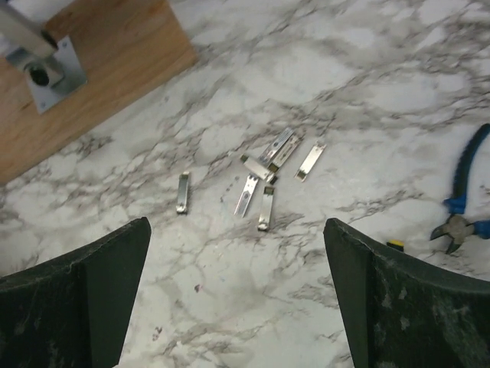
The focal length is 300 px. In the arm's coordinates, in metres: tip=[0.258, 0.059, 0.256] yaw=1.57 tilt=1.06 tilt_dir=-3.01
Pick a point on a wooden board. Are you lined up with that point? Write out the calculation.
Wooden board: at (132, 44)
Spot straight below the gripper: (290, 233)
Gap right in the picture ≈ -0.230 m
Gap up in the picture ≈ 0.295 m
Picture right, in the arm's axes = (cos(yaw), sin(yaw)) = (cos(1.57), sin(1.57)) = (0.001, 1.000)
Picture up, in the arm's axes = (-sin(yaw), cos(yaw)) = (-1.000, 0.001)
Move = gap right * picture right + gap up * picture up = -0.230 * (0.001, 1.000) + 0.295 * (-1.000, 0.001) = (-0.295, -0.230) m
Goal = tip + move = (0.258, 0.059) + (-0.295, -0.230) = (-0.037, -0.171) m
Length of the move = sqrt((-0.295)^2 + (-0.230)^2) = 0.374 m
Lined up (within 0.02 m)? 0.374 >= 0.02, so no
